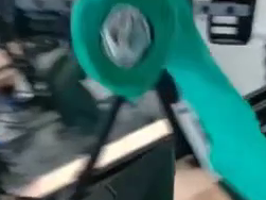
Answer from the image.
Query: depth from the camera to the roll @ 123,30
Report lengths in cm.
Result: Around 11.5 centimeters.
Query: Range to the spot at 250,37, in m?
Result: The spot at 250,37 sits about 0.273 meters away.
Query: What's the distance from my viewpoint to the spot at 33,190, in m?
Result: It's about 0.720 meters away.
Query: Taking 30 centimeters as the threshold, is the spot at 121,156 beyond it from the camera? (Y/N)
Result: Y
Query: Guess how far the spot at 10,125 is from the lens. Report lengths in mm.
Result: Roughly 2739 millimeters from the viewpoint.
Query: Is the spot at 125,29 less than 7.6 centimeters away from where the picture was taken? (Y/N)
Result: N
